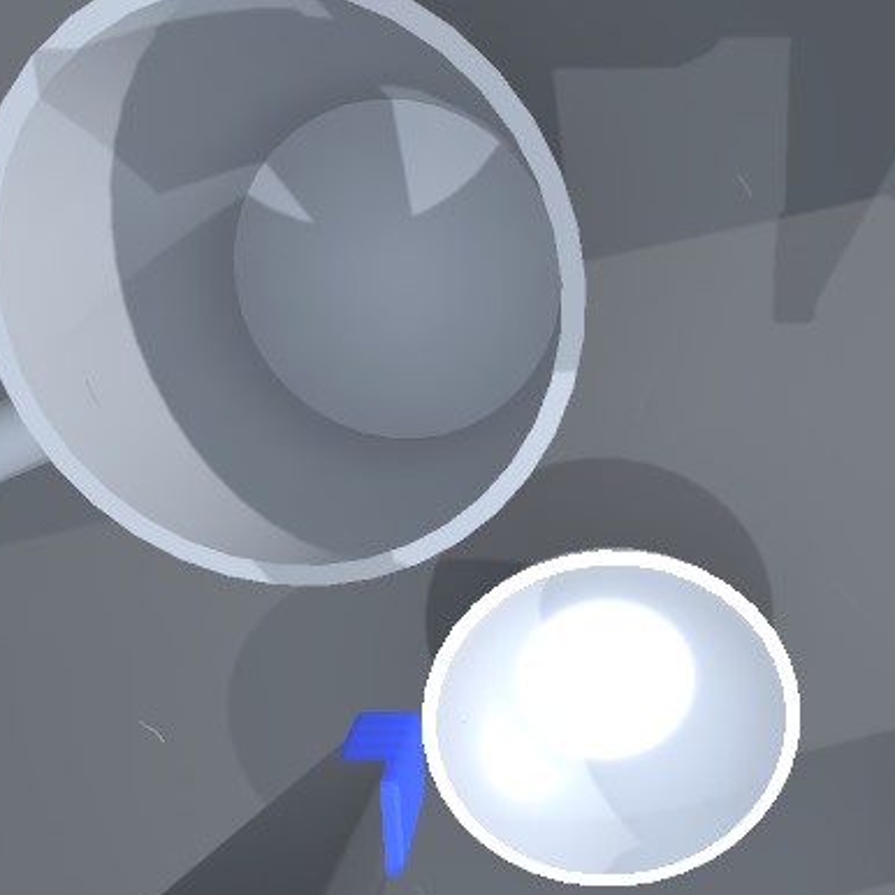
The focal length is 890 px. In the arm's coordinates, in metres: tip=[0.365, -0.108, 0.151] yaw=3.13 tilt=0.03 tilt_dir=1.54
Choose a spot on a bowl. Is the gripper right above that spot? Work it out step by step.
Bowl: pixel (610, 717)
Spot straight below the gripper: (636, 561)
Gap right in the picture ~ -0.003 m
Gap up in the picture ~ -0.051 m
Picture right, in the arm's axes = (cos(yaw), sin(yaw)) = (cos(3.13), sin(3.13)) = (-1.000, 0.012)
Picture up, in the arm's axes = (-sin(yaw), cos(yaw)) = (-0.012, -1.000)
Move = gap right * picture right + gap up * picture up = -0.003 * (-1.000, 0.012) + (-0.051) * (-0.012, -1.000) = (0.004, 0.051) m
Goal = tip + move = (0.365, -0.108) + (0.004, 0.051) = (0.369, -0.057) m
Length of the move = sqrt(0.004**2 + 0.051**2) = 0.051 m
Lined up (within 0.02 m)? 0.051 >= 0.02, so no
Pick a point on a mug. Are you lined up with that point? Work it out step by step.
Mug: pixel (270, 274)
Spot straight below the gripper: (636, 561)
Gap right in the picture ~ -0.079 m
Gap up in the picture ~ 0.058 m
Picture right, in the arm's axes = (cos(yaw), sin(yaw)) = (cos(3.13), sin(3.13)) = (-1.000, 0.012)
Picture up, in the arm's axes = (-sin(yaw), cos(yaw)) = (-0.012, -1.000)
Move = gap right * picture right + gap up * picture up = -0.079 * (-1.000, 0.012) + 0.058 * (-0.012, -1.000) = (0.078, -0.059) m
Goal = tip + move = (0.365, -0.108) + (0.078, -0.059) = (0.443, -0.167) m
Length of the move = sqrt(0.078**2 + (-0.059)**2) = 0.098 m
Lined up (within 0.02 m)? 0.098 >= 0.02, so no
